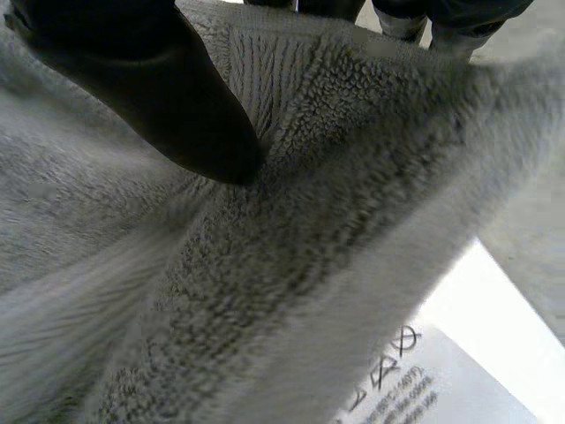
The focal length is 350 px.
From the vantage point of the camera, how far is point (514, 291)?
1.624ft

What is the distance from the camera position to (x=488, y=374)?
0.36 metres

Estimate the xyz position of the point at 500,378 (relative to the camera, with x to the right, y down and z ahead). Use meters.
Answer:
(0.234, 0.179, 0.363)

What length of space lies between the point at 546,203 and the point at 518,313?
15.6cm

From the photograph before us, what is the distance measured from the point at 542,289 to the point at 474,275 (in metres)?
0.12

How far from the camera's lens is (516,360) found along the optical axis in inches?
15.60

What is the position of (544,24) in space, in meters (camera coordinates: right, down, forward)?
(0.353, -0.247, 0.460)

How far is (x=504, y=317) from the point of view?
0.44 m

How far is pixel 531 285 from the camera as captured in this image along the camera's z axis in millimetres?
499

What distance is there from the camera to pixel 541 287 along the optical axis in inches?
19.35

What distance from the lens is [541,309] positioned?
1.618ft

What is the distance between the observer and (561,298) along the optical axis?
47.7cm

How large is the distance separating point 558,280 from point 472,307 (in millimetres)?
171

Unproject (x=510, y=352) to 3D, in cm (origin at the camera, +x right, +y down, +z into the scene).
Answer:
(26.8, 16.6, 39.9)

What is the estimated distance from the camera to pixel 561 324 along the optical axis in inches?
18.91
